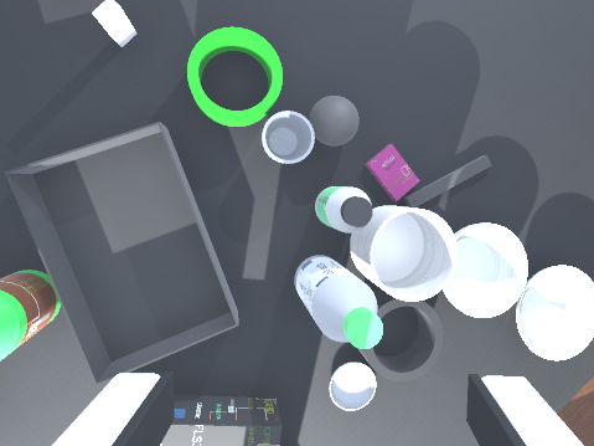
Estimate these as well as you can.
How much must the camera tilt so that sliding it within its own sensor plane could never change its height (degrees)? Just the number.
10

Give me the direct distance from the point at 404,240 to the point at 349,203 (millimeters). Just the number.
144

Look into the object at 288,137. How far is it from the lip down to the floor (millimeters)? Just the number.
50

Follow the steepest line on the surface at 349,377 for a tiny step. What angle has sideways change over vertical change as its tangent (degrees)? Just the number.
90

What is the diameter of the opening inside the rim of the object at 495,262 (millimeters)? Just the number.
110

